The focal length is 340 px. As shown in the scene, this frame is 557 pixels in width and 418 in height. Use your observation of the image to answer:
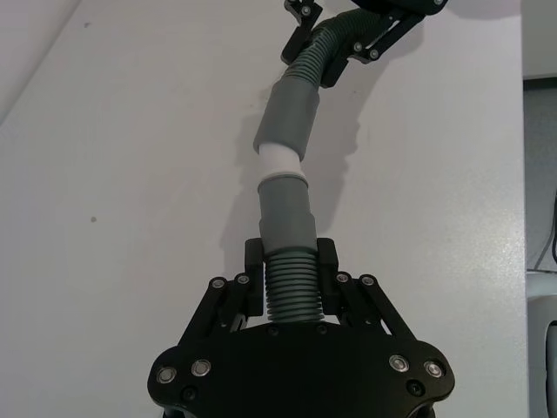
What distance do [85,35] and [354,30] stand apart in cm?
43.6

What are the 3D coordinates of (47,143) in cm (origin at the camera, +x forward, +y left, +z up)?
(37.0, 25.1, 7.3)

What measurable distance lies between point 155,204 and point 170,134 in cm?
8.7

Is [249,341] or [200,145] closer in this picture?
[249,341]

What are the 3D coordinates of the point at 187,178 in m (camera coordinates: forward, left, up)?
(0.328, 0.086, 0.031)

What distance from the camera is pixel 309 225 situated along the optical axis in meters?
0.167

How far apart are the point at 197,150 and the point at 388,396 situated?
0.965ft

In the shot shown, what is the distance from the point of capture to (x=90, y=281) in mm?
280

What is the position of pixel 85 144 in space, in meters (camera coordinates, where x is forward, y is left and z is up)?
(0.363, 0.205, 0.070)

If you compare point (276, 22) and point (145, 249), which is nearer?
point (145, 249)

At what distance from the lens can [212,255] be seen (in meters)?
0.283

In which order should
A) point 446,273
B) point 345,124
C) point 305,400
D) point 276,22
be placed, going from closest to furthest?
point 305,400
point 446,273
point 345,124
point 276,22

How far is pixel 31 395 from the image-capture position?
0.784 feet

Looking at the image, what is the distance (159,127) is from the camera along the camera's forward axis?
14.44 inches

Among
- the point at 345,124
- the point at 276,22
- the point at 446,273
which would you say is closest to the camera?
the point at 446,273

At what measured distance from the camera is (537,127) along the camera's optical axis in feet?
3.446

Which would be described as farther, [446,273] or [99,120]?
[99,120]

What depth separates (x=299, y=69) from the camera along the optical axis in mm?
192

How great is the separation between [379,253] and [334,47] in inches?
6.02

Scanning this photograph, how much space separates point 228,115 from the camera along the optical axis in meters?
0.366

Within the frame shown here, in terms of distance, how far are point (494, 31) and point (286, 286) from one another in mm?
371

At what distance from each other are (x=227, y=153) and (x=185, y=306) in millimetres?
152

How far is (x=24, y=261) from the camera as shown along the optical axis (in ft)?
0.968
